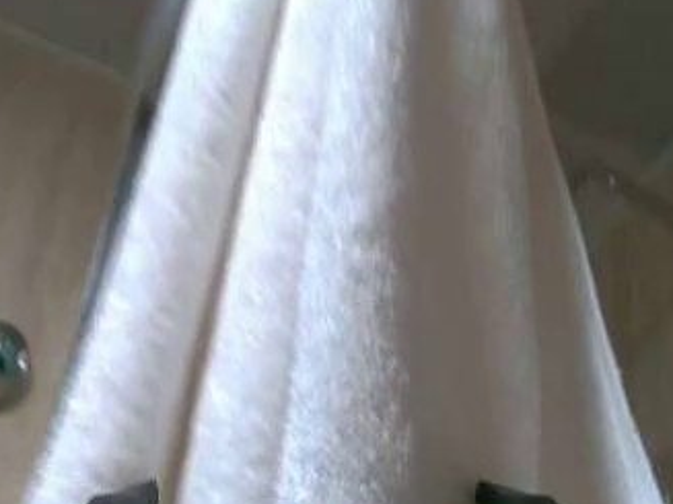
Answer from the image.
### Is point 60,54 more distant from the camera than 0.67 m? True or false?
True

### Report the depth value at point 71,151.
About 1.22 m

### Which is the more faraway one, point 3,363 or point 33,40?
Point 33,40

